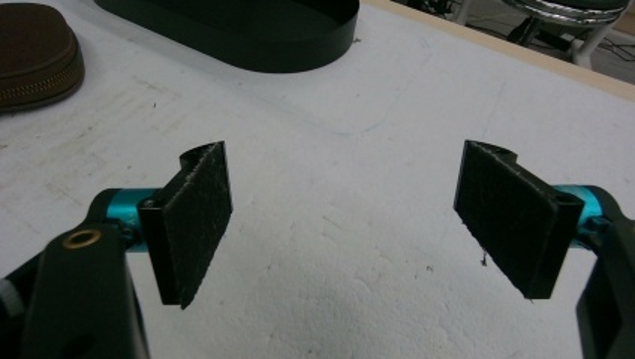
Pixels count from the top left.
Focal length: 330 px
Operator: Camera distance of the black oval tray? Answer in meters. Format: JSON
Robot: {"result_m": 0.308}
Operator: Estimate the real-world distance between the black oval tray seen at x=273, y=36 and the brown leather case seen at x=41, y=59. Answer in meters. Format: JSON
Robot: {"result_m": 0.179}
